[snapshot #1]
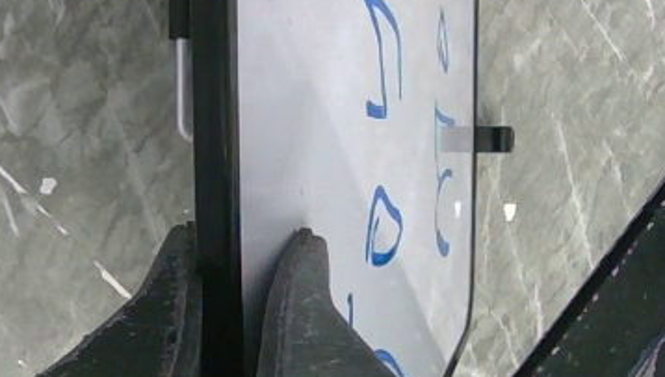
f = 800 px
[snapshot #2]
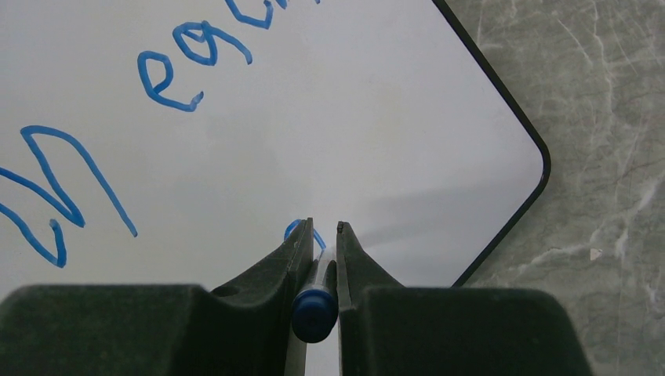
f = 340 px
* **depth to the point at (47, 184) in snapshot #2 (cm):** 15.5
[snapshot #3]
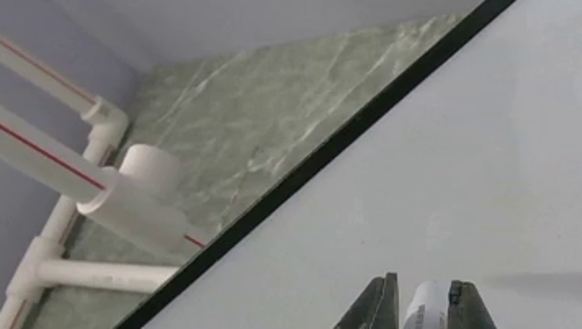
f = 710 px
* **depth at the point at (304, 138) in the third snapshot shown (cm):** 67.1
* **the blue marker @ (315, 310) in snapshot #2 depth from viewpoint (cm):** 7.9
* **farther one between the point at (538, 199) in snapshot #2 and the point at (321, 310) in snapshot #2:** point at (538, 199) in snapshot #2
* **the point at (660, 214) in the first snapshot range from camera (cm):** 49.7
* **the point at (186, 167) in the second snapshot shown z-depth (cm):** 17.0
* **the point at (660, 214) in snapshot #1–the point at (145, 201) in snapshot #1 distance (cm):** 31.9
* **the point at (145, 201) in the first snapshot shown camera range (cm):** 33.9
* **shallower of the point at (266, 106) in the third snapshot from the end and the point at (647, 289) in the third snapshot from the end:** point at (266, 106) in the third snapshot from the end
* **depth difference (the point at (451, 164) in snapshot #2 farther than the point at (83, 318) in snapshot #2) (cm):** 17.7
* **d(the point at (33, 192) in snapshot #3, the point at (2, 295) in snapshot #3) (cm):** 12.1
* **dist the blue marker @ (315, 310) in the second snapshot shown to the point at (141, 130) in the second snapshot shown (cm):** 13.4
